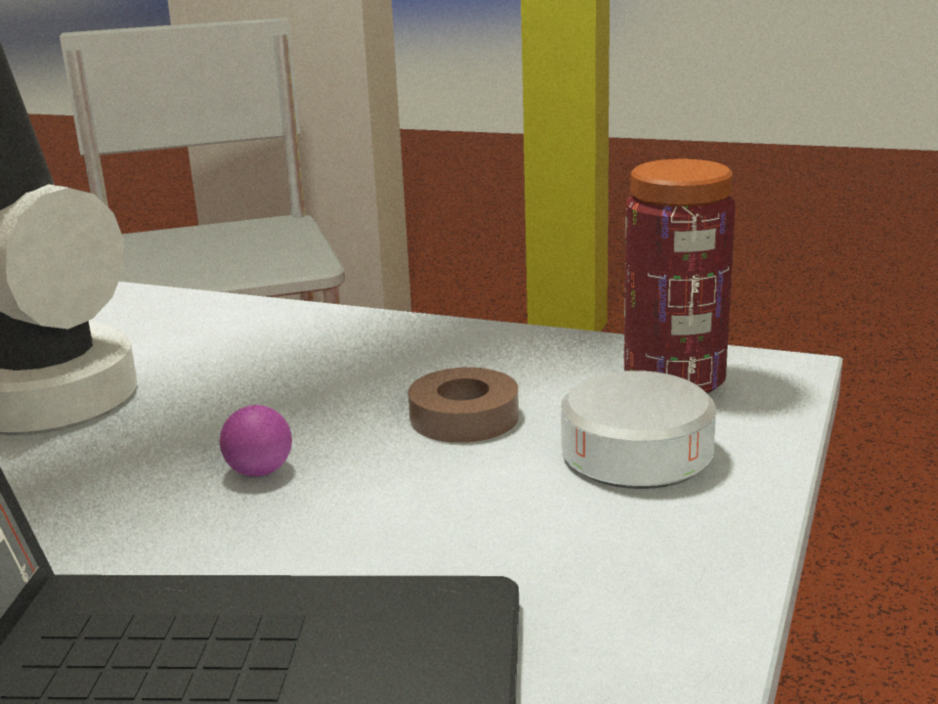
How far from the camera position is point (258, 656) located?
45.7cm

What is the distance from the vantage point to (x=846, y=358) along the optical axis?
2648 millimetres

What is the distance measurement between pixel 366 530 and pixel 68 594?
145mm

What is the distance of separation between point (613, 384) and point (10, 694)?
0.348 m

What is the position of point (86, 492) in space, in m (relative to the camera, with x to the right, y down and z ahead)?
(-0.212, 0.078, 0.617)

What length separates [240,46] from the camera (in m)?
2.133

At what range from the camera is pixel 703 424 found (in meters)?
0.593

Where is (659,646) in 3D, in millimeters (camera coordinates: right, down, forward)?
(81, 125, 473)

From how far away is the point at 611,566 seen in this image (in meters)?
0.530

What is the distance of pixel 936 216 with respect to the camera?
145.12 inches

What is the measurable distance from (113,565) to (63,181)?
4.456 metres

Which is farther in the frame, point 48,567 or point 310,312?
point 310,312

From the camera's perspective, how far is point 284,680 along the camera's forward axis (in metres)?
0.445

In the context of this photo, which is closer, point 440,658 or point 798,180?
point 440,658

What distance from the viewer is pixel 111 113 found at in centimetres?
211.3

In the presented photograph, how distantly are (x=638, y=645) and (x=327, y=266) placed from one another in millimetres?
1555

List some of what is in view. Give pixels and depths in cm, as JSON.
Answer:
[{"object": "ball", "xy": [255, 440], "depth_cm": 60.3}, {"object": "jar", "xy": [679, 270], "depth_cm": 65.7}]

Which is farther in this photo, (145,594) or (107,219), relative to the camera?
(107,219)
